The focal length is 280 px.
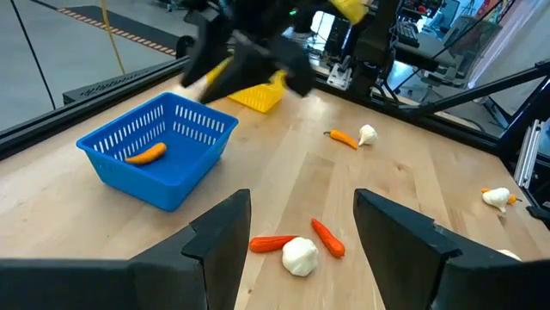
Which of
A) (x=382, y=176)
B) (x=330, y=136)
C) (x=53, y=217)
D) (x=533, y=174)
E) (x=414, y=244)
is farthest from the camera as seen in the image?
(x=533, y=174)

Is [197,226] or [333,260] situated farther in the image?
[333,260]

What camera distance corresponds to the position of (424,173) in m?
0.505

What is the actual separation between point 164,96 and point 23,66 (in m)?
2.305

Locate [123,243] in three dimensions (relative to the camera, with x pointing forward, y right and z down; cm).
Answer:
(26.0, -14.5, 8.0)

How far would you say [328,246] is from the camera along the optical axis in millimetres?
312

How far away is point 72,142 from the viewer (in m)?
0.343

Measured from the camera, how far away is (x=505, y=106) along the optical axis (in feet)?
11.089

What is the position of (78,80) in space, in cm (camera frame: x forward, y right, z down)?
(196.8, -141.8, -55.1)

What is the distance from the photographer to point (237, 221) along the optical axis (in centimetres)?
8.3

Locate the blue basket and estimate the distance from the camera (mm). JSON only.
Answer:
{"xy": [159, 157], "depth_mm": 358}

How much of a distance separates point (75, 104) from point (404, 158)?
0.539m

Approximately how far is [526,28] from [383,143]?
3817 mm

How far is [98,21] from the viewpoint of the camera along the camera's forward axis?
290.0 centimetres

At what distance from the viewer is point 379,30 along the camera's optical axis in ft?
1.878

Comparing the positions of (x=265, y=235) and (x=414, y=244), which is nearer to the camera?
(x=414, y=244)

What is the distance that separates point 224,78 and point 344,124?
0.352 meters

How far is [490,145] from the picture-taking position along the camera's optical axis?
25.47 inches

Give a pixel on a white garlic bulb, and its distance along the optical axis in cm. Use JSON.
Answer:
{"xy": [300, 255], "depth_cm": 27.1}
